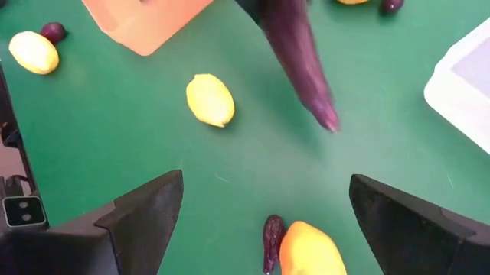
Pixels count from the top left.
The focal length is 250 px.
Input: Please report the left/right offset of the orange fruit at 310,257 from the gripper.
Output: Something like 4.3 centimeters right.
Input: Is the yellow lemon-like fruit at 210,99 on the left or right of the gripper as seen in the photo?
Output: Should be left.
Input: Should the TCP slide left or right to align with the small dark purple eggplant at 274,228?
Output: Right.
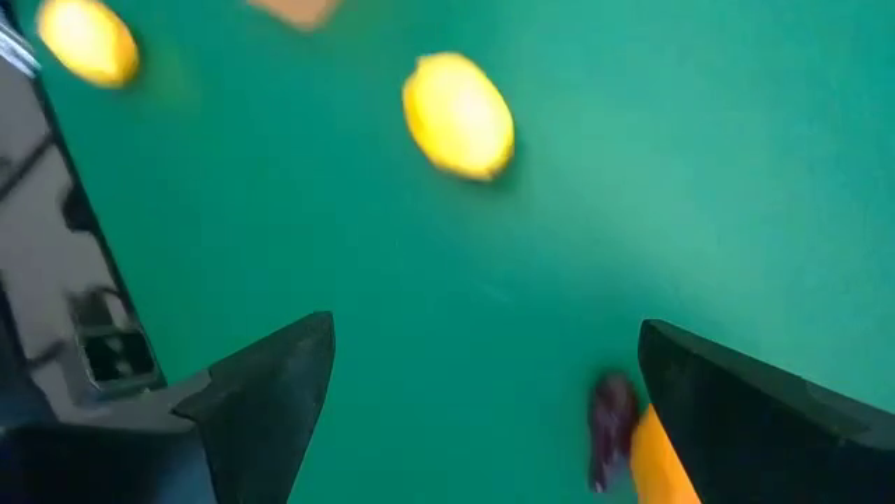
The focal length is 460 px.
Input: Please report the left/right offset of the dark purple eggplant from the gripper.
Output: Something like 6.4 centimeters right.
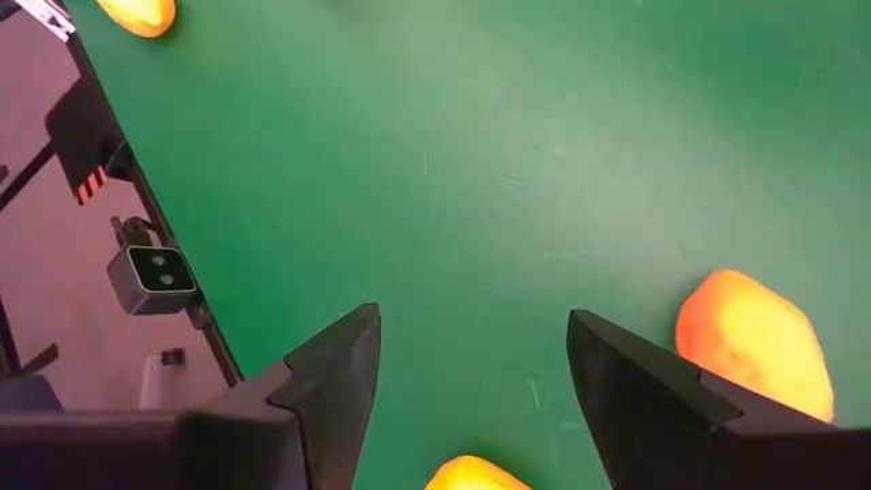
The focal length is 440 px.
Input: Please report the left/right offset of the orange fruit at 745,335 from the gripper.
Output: Something like 11.5 centimeters right.
